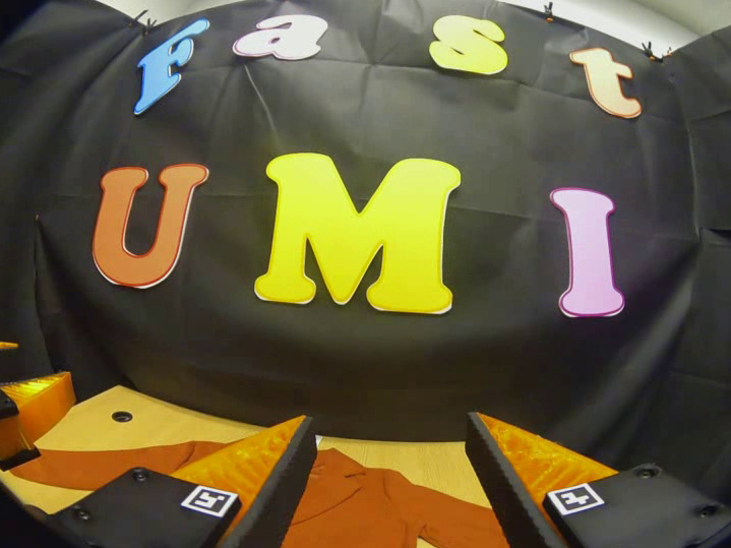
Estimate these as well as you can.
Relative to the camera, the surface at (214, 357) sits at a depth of 63.0cm.
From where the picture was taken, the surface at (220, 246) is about 64.1cm away.
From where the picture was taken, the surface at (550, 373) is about 64.8cm away.
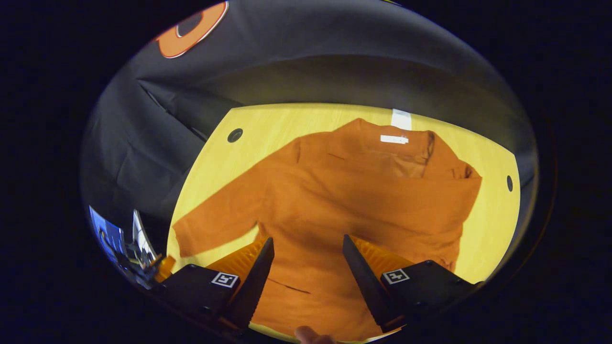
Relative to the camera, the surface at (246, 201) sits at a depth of 29.8cm.
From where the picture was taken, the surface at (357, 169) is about 24.4cm away.
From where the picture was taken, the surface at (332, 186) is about 24.9cm away.
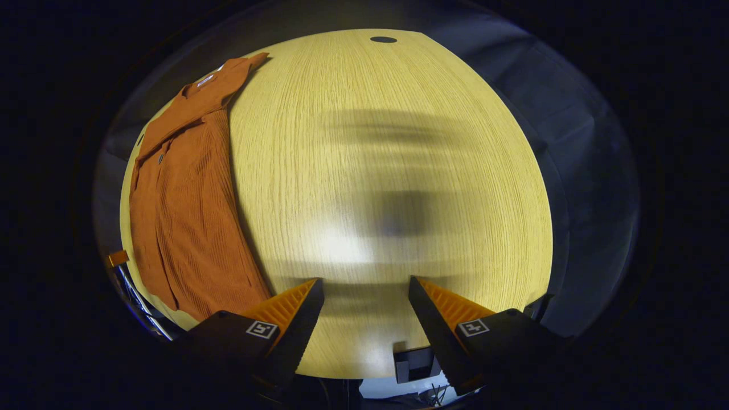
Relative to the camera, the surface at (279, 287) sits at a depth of 14.1cm.
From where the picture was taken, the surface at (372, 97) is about 17.1cm away.
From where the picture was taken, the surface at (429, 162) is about 15.7cm away.
